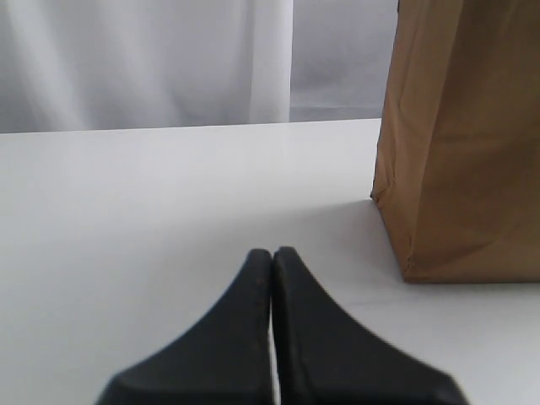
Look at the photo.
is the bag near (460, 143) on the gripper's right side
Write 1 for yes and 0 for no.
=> 1
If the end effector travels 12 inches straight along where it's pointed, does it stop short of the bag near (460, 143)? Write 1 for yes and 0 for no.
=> 0
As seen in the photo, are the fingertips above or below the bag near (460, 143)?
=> below
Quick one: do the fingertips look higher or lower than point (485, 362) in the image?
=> higher
